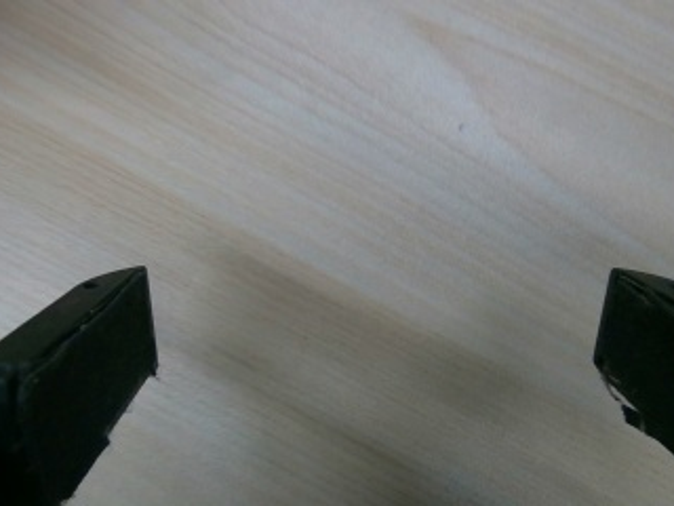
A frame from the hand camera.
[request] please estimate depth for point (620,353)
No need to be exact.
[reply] About 8cm
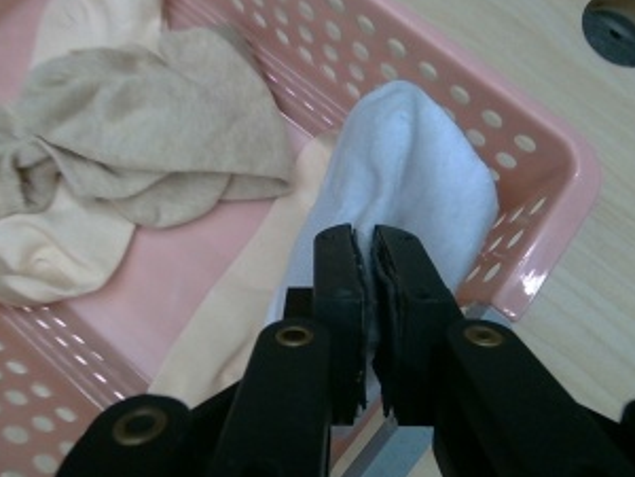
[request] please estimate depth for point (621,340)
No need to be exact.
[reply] About 22cm
